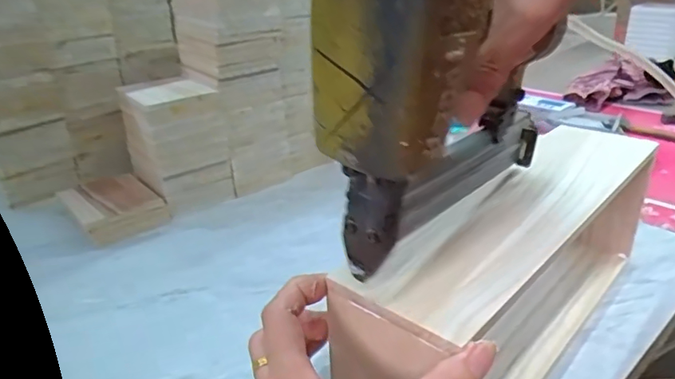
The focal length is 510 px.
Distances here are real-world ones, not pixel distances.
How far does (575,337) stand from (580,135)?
0.190 meters

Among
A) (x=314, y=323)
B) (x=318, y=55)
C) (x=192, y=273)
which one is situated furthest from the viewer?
(x=192, y=273)

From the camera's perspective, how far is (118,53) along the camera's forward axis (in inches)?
27.12

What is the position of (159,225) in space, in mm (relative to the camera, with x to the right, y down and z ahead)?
(-208, 42, 598)

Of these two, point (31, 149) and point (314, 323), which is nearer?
point (314, 323)

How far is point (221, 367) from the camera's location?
39.8 centimetres

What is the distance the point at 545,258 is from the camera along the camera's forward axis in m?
0.299

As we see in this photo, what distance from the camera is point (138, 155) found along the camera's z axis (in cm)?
64.0

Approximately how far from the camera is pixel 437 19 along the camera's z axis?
18.8 cm

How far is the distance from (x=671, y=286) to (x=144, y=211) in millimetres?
543

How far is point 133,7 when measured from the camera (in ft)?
2.245

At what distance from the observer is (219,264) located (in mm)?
527

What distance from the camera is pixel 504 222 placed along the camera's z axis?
0.340 metres

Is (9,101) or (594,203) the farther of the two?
(9,101)

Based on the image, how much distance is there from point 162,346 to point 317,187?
1.077 feet

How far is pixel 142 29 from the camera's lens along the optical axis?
700 millimetres

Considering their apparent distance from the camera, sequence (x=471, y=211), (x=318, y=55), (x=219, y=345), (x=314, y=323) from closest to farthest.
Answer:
(x=318, y=55) → (x=314, y=323) → (x=471, y=211) → (x=219, y=345)

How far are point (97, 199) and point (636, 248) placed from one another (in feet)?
1.938

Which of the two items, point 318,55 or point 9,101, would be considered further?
point 9,101

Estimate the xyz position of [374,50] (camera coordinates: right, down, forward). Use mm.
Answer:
(14, -53, 194)

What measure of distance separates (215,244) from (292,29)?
0.291m

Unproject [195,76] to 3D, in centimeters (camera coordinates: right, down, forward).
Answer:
(-18.1, -14.3, 65.0)

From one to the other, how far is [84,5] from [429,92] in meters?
0.590
